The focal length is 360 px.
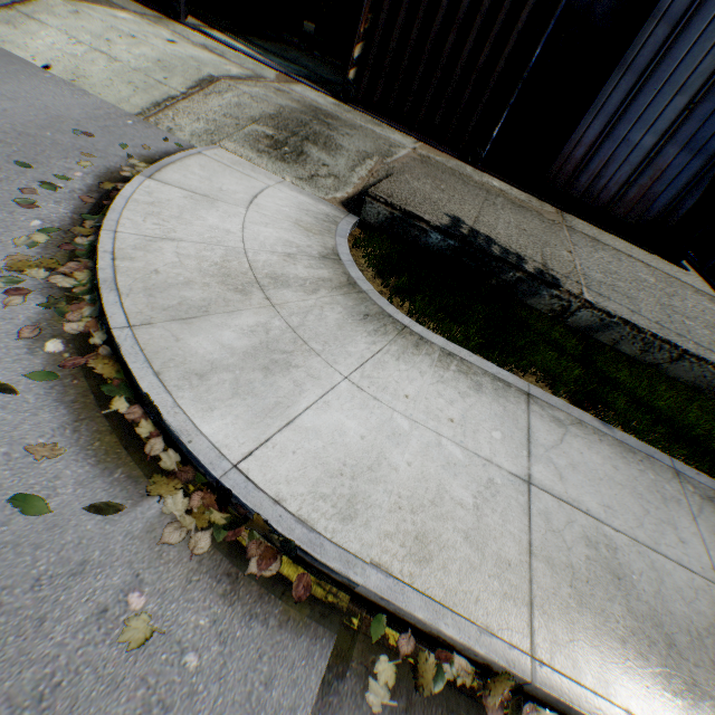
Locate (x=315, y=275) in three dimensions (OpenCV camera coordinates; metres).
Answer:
(-0.54, -1.05, 4.57)

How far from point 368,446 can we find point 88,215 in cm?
426

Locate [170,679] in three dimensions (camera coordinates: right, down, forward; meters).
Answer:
(-0.96, 1.65, 1.83)

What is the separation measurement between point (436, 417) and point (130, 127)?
7244mm

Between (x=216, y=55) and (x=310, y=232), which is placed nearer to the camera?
(x=310, y=232)

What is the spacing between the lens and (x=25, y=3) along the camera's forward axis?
787 centimetres

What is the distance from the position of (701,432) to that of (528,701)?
477cm

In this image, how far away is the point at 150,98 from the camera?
7.11m

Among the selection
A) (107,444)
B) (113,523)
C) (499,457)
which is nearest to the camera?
(113,523)

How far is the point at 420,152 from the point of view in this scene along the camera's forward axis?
9.48 m

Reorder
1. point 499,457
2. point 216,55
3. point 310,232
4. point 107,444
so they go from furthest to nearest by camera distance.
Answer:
1. point 216,55
2. point 310,232
3. point 499,457
4. point 107,444

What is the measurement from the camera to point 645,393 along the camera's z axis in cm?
540

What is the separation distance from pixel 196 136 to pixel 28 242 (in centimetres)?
445

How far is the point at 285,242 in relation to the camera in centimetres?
489

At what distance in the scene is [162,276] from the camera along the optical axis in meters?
3.62

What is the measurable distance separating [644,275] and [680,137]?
392 cm

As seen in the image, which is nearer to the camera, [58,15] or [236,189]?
[236,189]

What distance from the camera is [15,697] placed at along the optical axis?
1637mm

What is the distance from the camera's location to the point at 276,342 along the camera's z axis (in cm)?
350

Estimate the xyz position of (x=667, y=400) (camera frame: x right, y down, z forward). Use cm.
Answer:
(446, 62, 514)

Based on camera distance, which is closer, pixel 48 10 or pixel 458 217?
pixel 458 217

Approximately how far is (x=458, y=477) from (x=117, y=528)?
2.50 meters

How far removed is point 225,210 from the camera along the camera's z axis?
4969 mm
